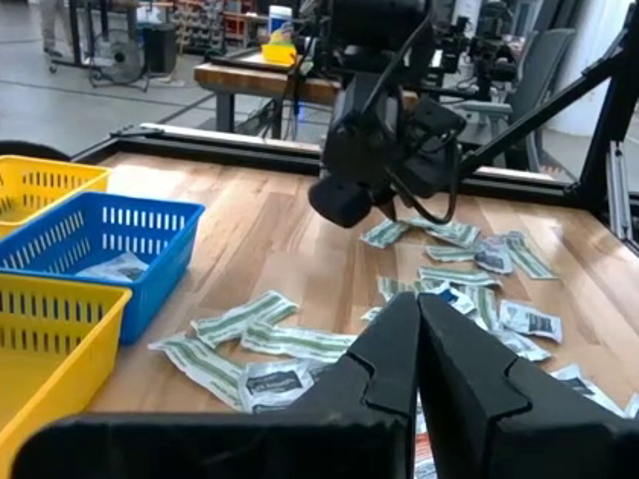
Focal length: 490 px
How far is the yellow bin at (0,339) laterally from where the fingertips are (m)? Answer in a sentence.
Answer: The side offset from the fingertips to the yellow bin at (0,339) works out to 0.254 meters to the left.
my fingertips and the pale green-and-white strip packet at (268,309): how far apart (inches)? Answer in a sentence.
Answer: The pale green-and-white strip packet at (268,309) lies roughly 12.6 inches from the fingertips.
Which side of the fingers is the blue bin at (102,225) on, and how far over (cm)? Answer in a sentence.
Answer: The TCP must translate sideways to align with the blue bin at (102,225), by 25.9 centimeters to the left.
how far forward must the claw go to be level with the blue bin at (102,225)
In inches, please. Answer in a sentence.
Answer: Looking down the gripper's axis, the fingertips are behind the blue bin at (102,225) by 13.0 inches.
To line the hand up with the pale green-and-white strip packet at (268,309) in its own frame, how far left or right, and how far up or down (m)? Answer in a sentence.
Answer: The in-plane displacement from the gripper axis to the pale green-and-white strip packet at (268,309) amounts to 0.097 meters to the left and 0.141 meters down.
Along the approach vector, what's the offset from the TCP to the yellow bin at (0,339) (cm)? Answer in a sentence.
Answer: Looking down the gripper's axis, the fingertips are behind the yellow bin at (0,339) by 18.1 centimeters.
